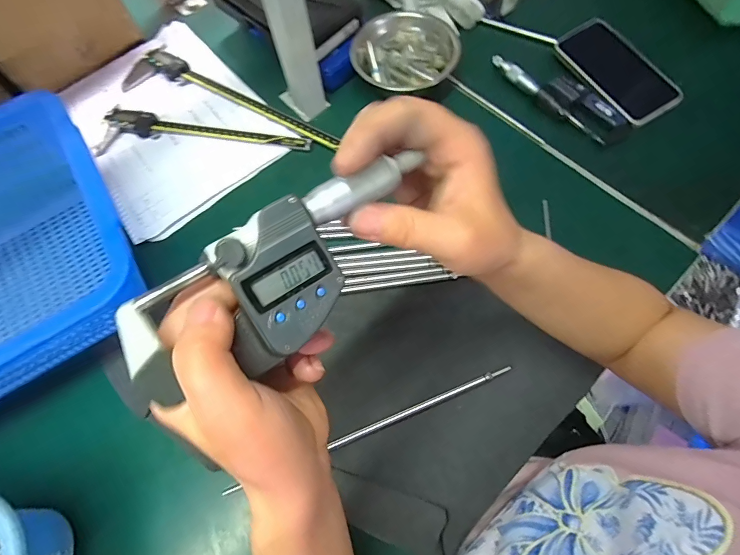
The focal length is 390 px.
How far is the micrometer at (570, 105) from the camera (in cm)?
48.1
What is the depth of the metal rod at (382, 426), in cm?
34.7
